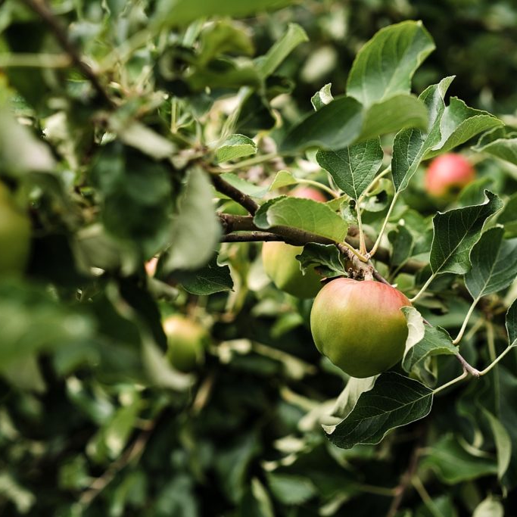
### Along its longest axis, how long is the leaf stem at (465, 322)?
3.3cm.

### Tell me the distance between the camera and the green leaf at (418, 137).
56.6cm.

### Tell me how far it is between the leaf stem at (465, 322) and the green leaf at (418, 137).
13.0cm.

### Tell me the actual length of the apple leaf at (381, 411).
7.1cm.

